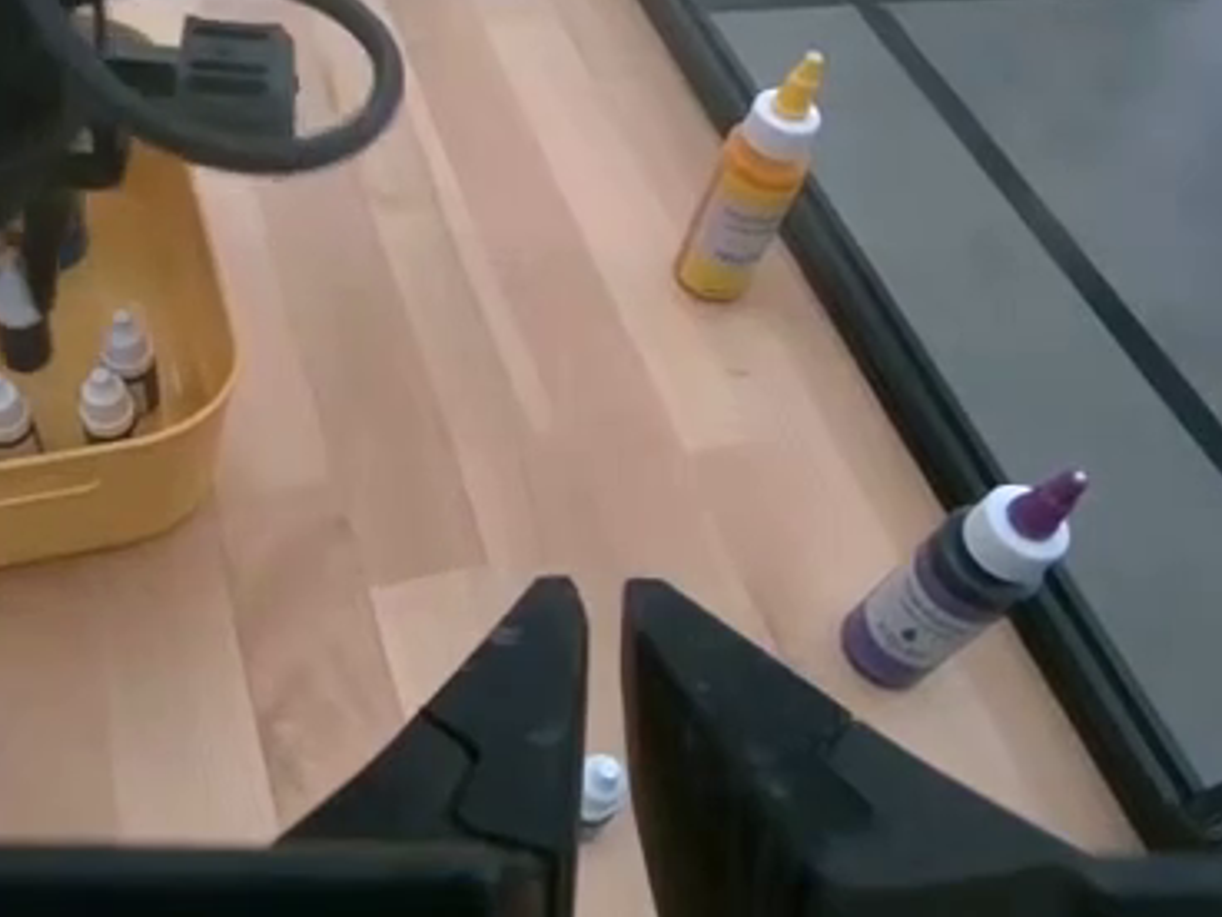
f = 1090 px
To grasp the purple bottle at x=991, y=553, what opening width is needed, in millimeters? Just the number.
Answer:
32
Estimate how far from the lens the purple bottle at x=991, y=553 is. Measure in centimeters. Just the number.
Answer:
32.8
